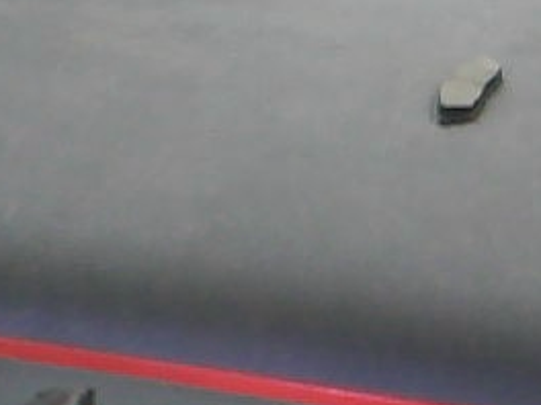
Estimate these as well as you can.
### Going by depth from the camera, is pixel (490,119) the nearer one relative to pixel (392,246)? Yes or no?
no

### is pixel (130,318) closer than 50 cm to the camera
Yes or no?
no

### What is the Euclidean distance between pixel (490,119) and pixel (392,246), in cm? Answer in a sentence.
It's about 18.5 cm.

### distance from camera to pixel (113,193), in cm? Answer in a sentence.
It's about 68.7 cm away.

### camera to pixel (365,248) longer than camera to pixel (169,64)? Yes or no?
no

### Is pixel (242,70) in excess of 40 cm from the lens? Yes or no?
yes

